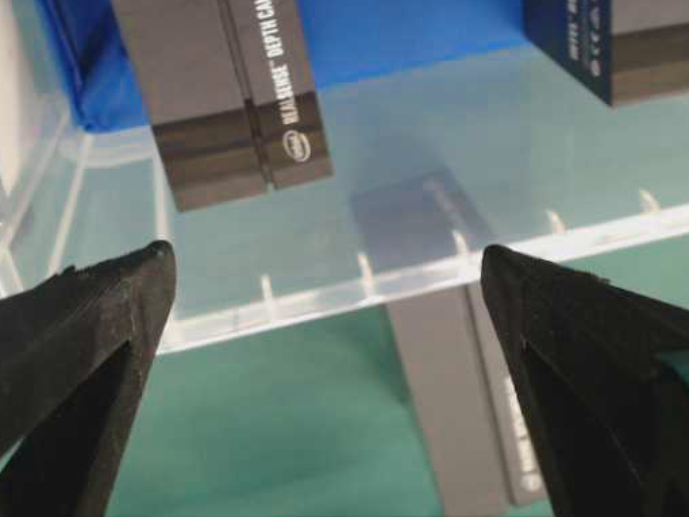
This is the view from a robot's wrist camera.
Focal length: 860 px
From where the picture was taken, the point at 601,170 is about 292 mm away.
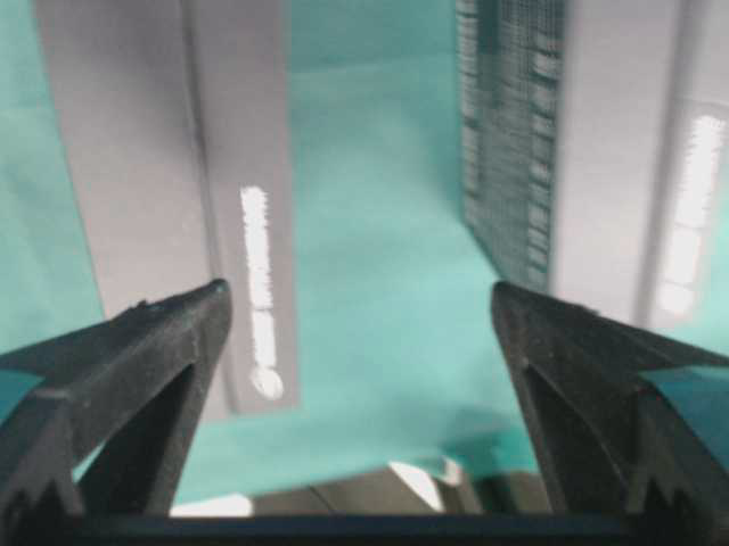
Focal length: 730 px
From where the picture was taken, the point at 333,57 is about 263 mm away.
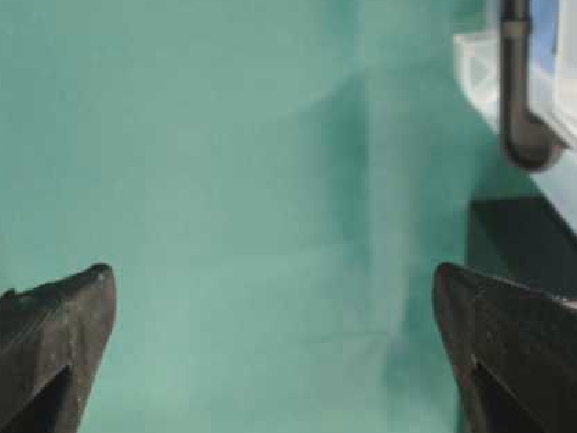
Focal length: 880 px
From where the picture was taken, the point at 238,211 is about 397 mm away.
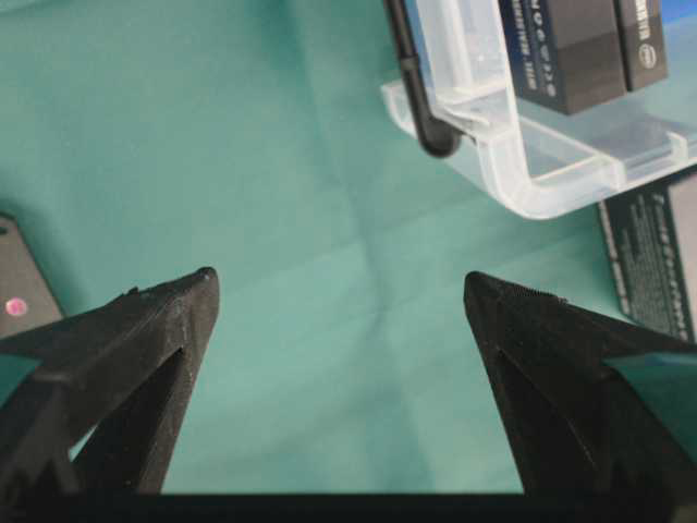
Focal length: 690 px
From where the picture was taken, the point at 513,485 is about 567 mm away.
